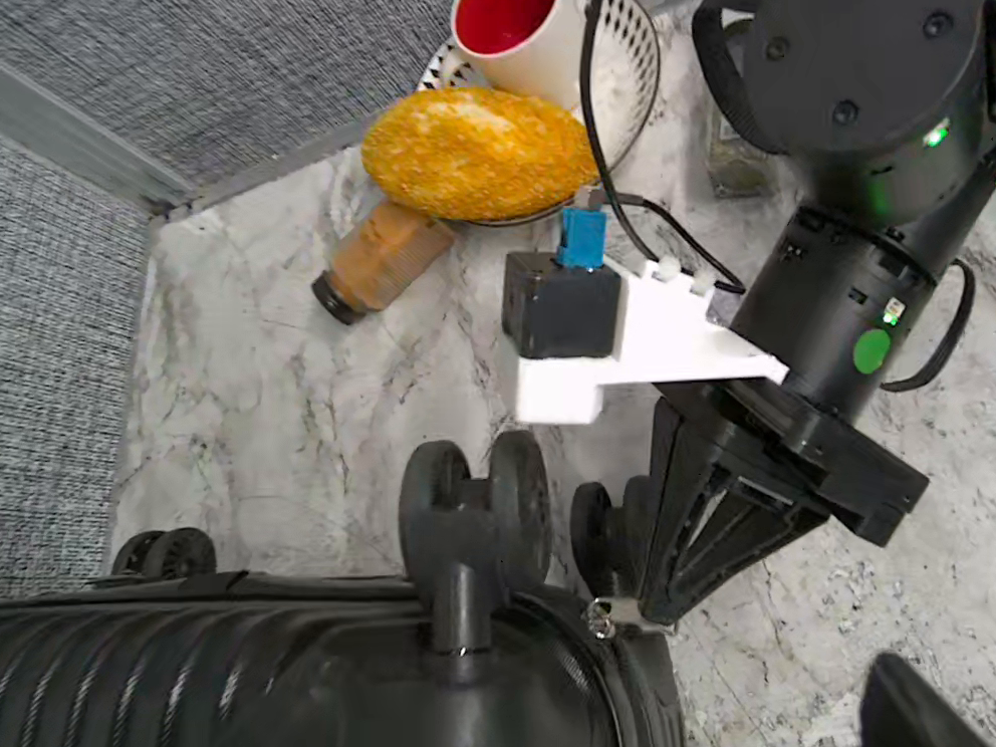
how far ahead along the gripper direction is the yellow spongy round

roughly 36.1 cm

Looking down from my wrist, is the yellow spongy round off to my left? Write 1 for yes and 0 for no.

1

